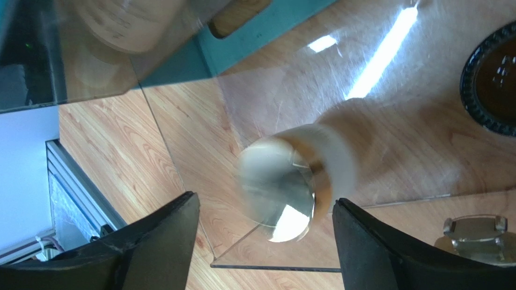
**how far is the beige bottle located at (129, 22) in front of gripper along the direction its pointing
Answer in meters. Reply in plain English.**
0.041 m.

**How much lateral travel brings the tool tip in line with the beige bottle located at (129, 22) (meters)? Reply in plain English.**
Close to 0.055 m to the left.

